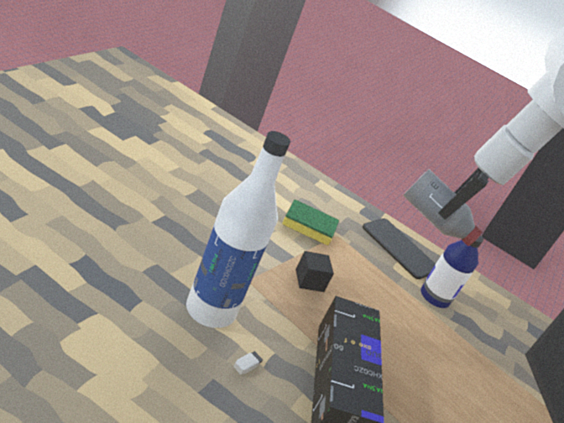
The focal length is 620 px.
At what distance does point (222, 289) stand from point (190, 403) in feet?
0.50

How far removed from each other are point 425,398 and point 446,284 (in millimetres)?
229

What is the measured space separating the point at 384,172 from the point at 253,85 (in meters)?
1.07

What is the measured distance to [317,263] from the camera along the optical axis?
1007mm

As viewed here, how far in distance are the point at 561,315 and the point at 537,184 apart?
6.213 feet

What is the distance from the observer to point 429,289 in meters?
1.10

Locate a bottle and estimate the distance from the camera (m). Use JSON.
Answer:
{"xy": [451, 273], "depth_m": 1.060}

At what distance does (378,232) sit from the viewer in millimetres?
1212

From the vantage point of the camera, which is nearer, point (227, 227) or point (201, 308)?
point (227, 227)

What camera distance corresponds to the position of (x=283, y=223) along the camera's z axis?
44.69 inches

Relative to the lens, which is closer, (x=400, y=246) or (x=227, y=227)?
(x=227, y=227)

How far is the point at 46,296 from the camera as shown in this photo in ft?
2.73

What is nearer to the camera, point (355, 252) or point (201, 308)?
point (201, 308)

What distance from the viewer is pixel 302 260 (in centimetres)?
102.3

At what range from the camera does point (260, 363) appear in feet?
2.83

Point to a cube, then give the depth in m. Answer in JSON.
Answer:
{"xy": [314, 271], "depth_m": 0.994}

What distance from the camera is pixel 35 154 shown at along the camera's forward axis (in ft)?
3.48

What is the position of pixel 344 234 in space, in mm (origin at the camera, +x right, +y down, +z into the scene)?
(119, 44, 1183)

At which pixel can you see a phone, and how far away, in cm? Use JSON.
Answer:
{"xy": [399, 248], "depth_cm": 119.6}

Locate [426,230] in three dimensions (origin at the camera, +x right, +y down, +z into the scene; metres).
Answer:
(0.625, 0.082, 2.663)
